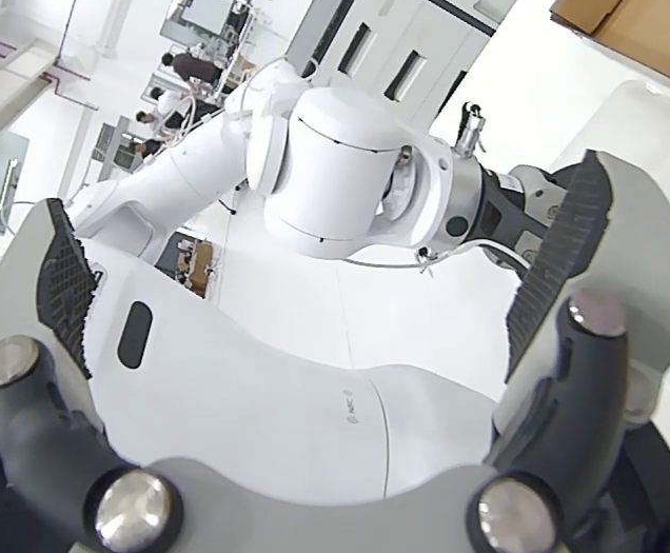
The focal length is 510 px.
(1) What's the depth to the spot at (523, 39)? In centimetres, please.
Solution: About 76.2 cm from the camera.
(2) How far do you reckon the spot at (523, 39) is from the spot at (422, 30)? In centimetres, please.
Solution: Around 27.8 cm.
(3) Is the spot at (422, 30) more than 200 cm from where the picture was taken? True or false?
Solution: False.
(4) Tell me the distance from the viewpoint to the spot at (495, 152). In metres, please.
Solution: Estimated at 0.766 m.
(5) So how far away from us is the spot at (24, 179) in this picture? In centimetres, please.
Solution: Roughly 578.1 cm.
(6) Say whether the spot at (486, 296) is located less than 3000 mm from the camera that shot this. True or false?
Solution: True.
